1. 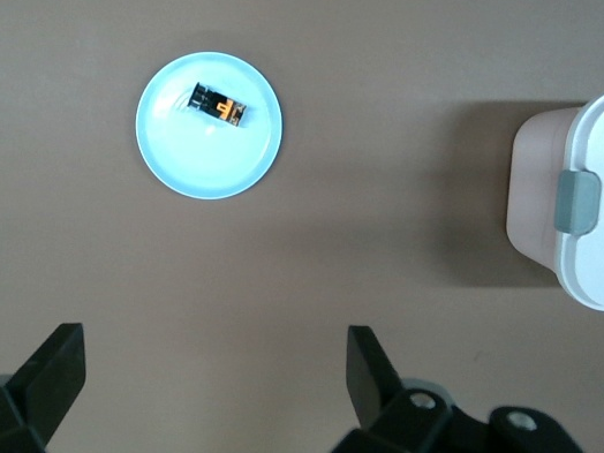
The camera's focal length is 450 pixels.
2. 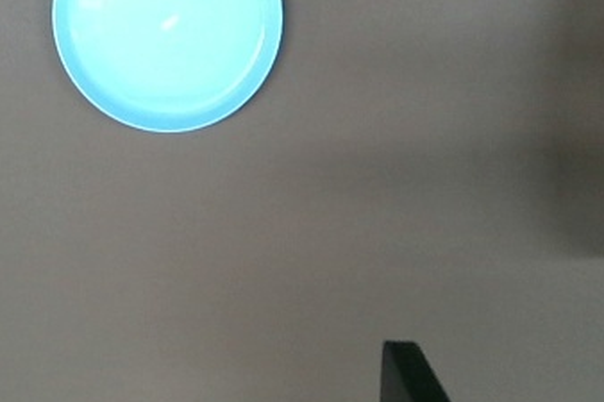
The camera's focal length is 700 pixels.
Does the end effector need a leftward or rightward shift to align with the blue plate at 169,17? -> left
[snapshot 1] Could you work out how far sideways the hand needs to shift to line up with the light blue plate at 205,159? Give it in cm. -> left by 4.0 centimetres
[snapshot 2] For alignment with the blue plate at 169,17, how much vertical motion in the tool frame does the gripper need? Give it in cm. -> up by 10.9 centimetres
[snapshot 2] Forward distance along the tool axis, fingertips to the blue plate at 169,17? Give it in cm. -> ~41.4 centimetres
